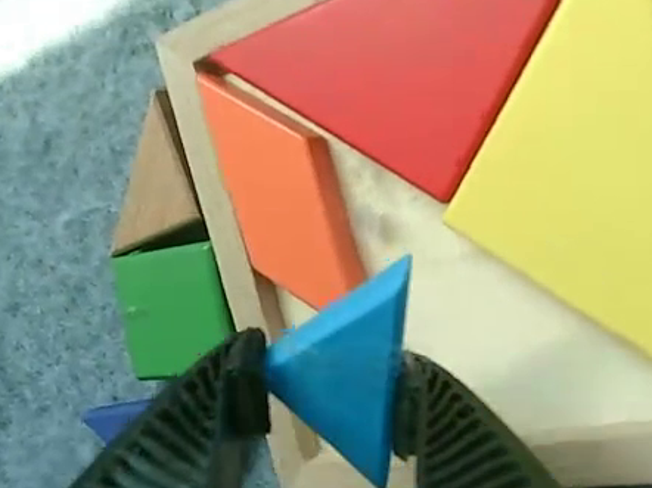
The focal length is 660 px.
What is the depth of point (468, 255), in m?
0.140
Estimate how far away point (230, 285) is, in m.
0.160
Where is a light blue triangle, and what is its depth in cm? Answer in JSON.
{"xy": [340, 372], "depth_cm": 11.0}
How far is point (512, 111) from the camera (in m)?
0.125
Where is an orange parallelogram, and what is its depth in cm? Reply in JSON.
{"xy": [285, 199], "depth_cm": 14.9}
